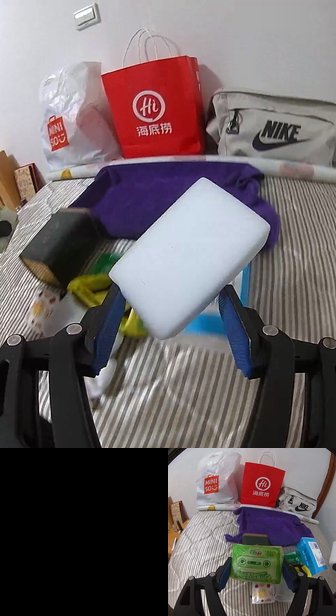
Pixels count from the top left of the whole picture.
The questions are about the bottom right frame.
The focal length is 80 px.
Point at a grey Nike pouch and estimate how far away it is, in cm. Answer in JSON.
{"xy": [297, 503], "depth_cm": 44.3}
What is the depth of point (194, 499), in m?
0.430
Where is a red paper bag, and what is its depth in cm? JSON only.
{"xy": [262, 485], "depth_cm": 37.5}
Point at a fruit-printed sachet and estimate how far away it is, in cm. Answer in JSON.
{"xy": [262, 593], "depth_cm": 17.5}
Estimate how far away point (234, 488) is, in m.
0.364
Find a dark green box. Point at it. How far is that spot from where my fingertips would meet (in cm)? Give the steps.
Where the fingertips would meet: at (256, 558), depth ≈ 13.1 cm
Dark green box: at (255, 539), depth ≈ 22.5 cm
Forward = object depth - fingertip depth = 22.5 - 13.1 = 9.4 cm
Right of the fingertips ≈ -0.1 cm
Down from the fingertips ≈ -3.1 cm
Straight-line distance = sqrt(forward^2 + right^2 + down^2) = sqrt(9.4^2 + (-0.1)^2 + (-3.1)^2) = 9.9 cm
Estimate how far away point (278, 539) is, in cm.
27.7
